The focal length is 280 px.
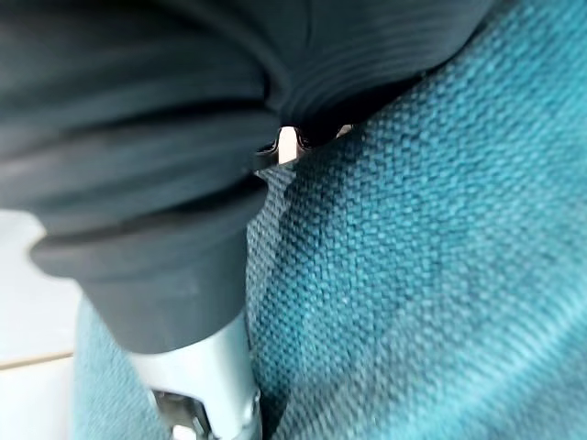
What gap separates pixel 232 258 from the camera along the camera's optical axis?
68 millimetres

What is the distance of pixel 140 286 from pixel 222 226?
0.072ft

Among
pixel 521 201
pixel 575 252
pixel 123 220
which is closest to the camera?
pixel 123 220

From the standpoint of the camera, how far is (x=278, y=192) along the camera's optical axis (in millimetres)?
84

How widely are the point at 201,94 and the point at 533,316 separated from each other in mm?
131

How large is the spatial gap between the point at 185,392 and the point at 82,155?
0.067 metres

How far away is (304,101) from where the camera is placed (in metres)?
0.070

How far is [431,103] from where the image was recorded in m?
0.072

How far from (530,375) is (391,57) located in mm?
123

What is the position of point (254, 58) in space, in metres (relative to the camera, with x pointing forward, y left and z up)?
(0.051, 0.006, 0.032)

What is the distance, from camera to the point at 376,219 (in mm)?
79

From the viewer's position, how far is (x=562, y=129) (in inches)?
2.64

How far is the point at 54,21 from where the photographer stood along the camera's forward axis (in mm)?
32

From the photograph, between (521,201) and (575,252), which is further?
(575,252)

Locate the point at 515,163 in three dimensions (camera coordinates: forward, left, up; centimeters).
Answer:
(7.3, -6.0, 1.8)

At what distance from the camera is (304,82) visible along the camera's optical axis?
0.065m

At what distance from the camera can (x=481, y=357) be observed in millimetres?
105

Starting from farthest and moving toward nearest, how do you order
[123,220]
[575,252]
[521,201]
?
[575,252], [521,201], [123,220]

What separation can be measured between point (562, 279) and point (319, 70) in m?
0.115

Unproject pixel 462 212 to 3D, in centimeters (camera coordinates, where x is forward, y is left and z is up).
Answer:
(8.1, -5.2, 0.6)

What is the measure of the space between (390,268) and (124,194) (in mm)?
67

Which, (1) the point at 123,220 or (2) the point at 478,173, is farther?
(2) the point at 478,173
